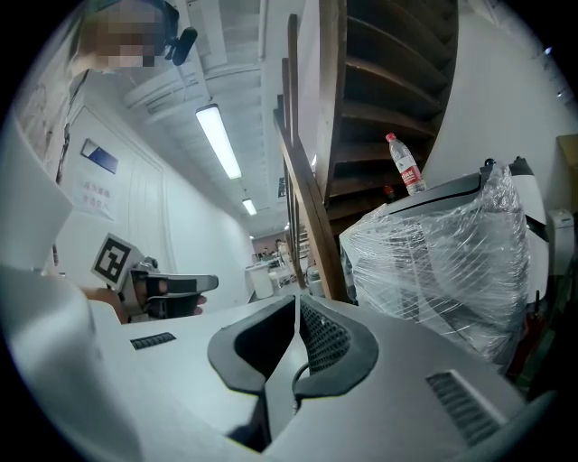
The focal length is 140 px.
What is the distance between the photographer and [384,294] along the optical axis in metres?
0.380

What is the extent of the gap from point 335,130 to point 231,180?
8.161 feet

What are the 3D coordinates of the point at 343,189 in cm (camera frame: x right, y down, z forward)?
(38.6, -31.1, 99.2)

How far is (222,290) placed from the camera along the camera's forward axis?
1.769 m

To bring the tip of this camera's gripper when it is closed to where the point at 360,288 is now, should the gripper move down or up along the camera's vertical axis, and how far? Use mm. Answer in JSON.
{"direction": "down", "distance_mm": 196}

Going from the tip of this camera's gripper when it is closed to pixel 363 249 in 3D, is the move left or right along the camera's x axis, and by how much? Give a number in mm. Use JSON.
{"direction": "right", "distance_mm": 258}

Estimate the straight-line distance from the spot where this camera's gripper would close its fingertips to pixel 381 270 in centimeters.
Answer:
40.6

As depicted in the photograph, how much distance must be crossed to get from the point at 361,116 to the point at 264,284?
329.2 centimetres

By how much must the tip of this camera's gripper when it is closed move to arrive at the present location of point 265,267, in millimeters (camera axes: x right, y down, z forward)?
(-660, 828, 3001)

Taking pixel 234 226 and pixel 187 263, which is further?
pixel 234 226

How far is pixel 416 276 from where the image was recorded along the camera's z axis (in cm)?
27.0

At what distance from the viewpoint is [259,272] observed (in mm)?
3065

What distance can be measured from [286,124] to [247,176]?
1.789 m

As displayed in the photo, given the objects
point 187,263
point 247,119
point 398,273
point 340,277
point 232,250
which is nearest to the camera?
point 398,273

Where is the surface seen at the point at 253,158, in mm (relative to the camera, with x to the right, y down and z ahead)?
(-686, -1231, 2125)

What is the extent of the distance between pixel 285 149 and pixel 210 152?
1359 millimetres

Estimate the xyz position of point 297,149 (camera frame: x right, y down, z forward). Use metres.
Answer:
(0.035, -0.684, 1.052)

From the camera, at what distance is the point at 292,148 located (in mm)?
1050

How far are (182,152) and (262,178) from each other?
163.5cm

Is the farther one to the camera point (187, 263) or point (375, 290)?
point (187, 263)

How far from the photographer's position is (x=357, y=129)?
69.3cm

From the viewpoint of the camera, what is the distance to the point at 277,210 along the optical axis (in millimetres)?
4410

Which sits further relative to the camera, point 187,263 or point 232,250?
point 232,250

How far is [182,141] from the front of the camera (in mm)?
1259

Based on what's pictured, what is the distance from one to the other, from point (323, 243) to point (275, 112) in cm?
132.6

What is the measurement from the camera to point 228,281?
2.070 m

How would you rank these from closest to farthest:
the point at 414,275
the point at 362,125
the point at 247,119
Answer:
the point at 414,275 → the point at 362,125 → the point at 247,119
